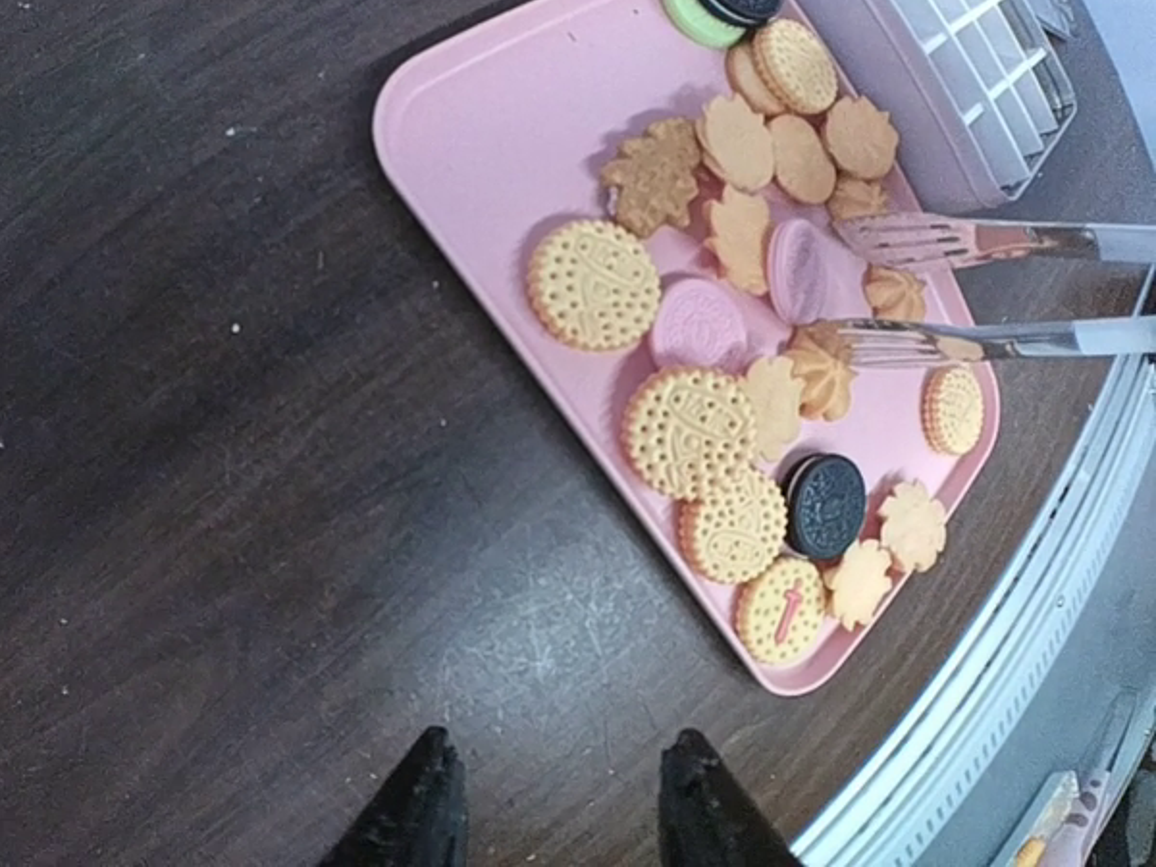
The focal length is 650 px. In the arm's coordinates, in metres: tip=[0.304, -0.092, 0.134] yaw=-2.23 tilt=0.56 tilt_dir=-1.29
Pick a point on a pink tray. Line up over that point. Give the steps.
Pink tray: at (498, 126)
Spot straight below the gripper: (432, 587)
Gap right in the image ≈ 0.020 m
Gap up in the image ≈ 0.162 m
Image right, in the arm's axes = (cos(yaw), sin(yaw)) = (cos(-2.23), sin(-2.23)) = (-0.612, -0.790)
Image up, in the arm's axes = (-sin(yaw), cos(yaw)) = (0.790, -0.612)
Move = gap right × image right + gap up × image up = 0.020 × (-0.612, -0.790) + 0.162 × (0.790, -0.612) = (0.116, -0.115) m
Target = tip + move = (0.304, -0.092) + (0.116, -0.115) = (0.420, -0.207) m
Length of the move = √(0.116² + (-0.115)²) = 0.163 m
Lined up to begin with (within 0.02 m)? 0.163 ≥ 0.02, so no
